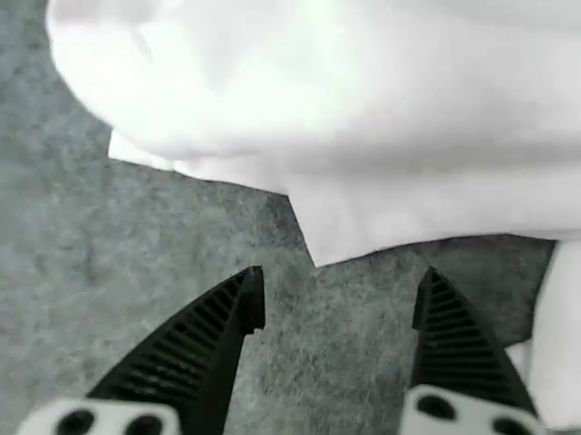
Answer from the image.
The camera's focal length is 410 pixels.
Input: How far is the surface at x=200, y=97 from where the picture was taken, in centimeters?
Output: ~14.0 cm
Input: How far off is the surface at x=307, y=407 from whoever took this picture, in centimeters?
Output: ~16.1 cm
Input: Is the surface at x=87, y=294 at less than 8 cm from the camera?
Output: No
